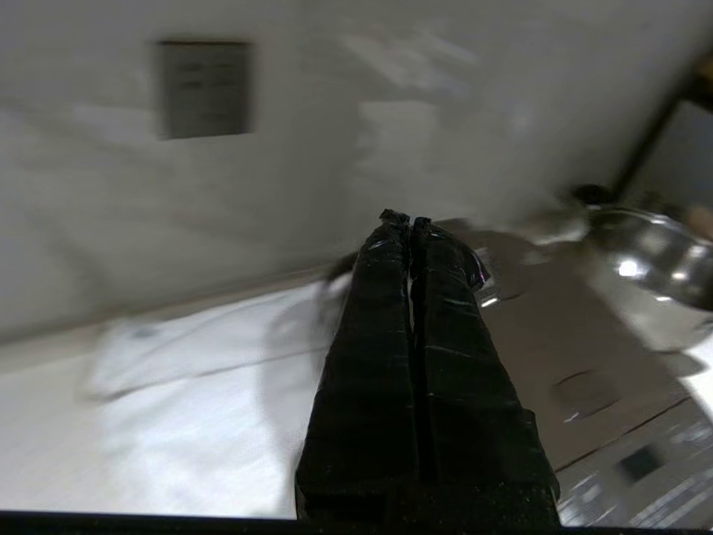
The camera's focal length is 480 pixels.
Question: Compute the depth of the spot at pixel (x=167, y=295) in camera coordinates. (in mm) Leave out the unit.
Answer: 604

Question: camera to the spot at pixel (x=477, y=180) longer than camera to the spot at pixel (x=210, y=81)?
Answer: Yes.

Question: Tell me the depth offset from the spot at pixel (x=694, y=467) to the spot at pixel (x=287, y=462). (in mm) Leave out the unit.
Answer: 150

Question: Kindly provide the distance between the spot at pixel (x=477, y=180) and the spot at pixel (x=287, y=462). (in mm) Leave out the unit.
Answer: 489

Question: how far away is the spot at pixel (x=247, y=215) from the spot at pixel (x=694, y=467)
(in mm) Leave out the unit.
Answer: 495

